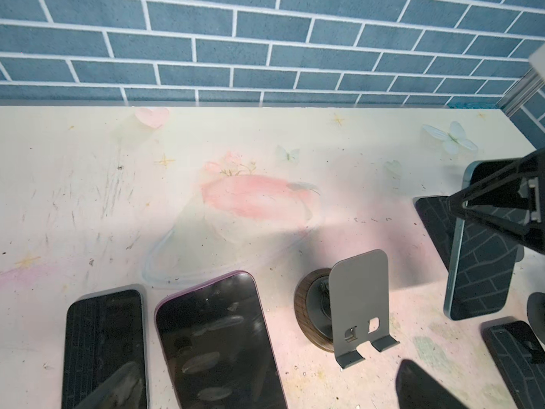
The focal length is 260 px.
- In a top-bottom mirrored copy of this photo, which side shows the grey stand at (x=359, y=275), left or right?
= right
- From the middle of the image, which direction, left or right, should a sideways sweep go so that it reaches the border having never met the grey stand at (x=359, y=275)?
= left
